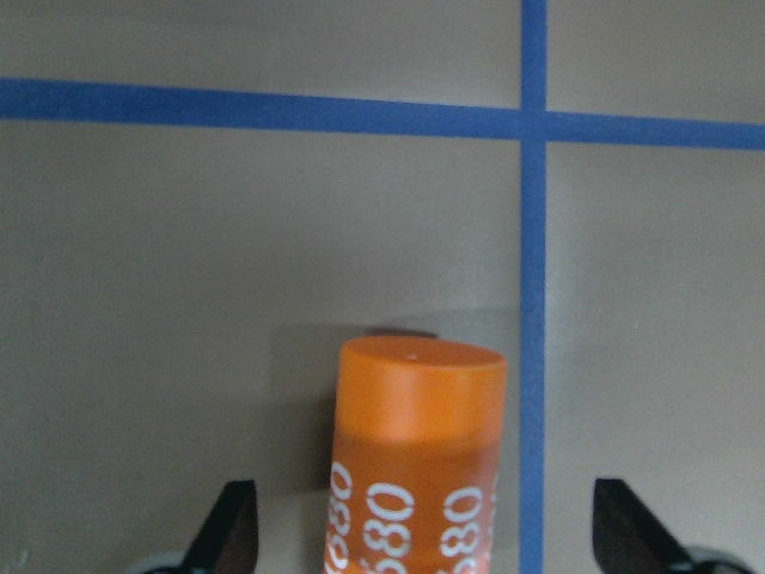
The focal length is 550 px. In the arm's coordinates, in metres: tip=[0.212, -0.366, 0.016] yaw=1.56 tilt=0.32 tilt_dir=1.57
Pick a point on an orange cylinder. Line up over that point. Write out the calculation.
Orange cylinder: pixel (420, 432)
Spot straight below the gripper: (428, 487)
Gap right in the picture ≈ -0.009 m
Gap up in the picture ≈ 0.024 m
Picture right, in the arm's axes = (cos(yaw), sin(yaw)) = (cos(1.56), sin(1.56)) = (0.011, 1.000)
Picture up, in the arm's axes = (-sin(yaw), cos(yaw)) = (-1.000, 0.011)
Move = gap right × picture right + gap up × picture up = -0.009 × (0.011, 1.000) + 0.024 × (-1.000, 0.011) = (-0.024, -0.009) m
New position = tip + move = (0.212, -0.366) + (-0.024, -0.009) = (0.188, -0.375) m
Distance to move = √((-0.024)² + (-0.009)²) = 0.026 m
Lined up before the move (within 0.02 m)? 0.026 ≥ 0.02, so no
